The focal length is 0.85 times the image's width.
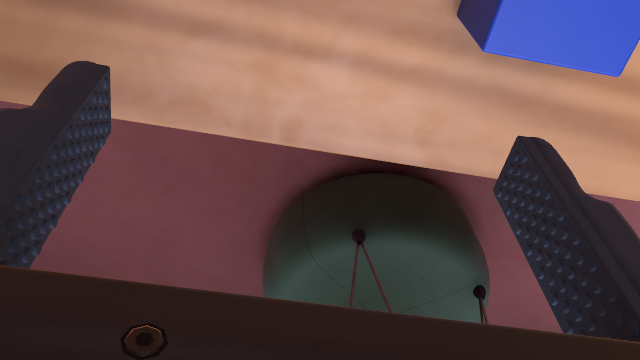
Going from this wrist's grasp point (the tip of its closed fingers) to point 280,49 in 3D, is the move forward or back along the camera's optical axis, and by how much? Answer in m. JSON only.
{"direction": "forward", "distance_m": 0.159}

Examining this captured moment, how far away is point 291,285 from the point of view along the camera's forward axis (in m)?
1.158

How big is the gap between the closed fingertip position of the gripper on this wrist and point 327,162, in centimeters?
109.1

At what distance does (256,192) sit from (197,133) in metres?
0.199

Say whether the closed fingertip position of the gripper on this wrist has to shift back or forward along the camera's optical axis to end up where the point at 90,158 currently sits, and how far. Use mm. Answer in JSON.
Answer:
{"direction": "back", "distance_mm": 19}

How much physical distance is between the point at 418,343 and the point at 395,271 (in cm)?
109.9

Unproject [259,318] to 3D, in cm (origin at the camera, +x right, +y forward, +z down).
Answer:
(-0.7, 6.4, 1.6)

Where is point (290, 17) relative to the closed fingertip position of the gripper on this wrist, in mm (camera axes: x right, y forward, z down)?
(-15, 149, -76)

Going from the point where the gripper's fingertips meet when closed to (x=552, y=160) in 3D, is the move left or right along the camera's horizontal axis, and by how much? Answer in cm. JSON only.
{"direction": "right", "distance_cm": 6.2}

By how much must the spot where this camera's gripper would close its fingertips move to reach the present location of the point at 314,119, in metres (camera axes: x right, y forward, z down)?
(-0.003, 0.184, -0.024)

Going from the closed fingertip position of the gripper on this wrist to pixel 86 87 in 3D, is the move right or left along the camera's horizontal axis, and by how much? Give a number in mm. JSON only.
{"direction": "left", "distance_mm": 54}

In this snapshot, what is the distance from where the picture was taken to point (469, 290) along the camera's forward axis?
3.861ft

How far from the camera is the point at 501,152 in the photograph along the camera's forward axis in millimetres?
353

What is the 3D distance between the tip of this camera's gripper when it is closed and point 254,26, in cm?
17.1

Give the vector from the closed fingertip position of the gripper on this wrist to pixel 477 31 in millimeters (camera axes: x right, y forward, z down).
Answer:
(78, 114, -59)

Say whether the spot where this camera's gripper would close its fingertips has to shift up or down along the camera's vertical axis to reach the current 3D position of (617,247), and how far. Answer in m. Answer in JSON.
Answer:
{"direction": "down", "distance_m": 0.027}

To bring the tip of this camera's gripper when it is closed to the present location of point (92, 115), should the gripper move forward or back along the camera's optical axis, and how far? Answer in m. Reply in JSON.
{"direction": "back", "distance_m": 0.024}

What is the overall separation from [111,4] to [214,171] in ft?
3.169

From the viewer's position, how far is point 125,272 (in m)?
1.418

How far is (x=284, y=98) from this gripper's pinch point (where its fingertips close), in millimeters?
181
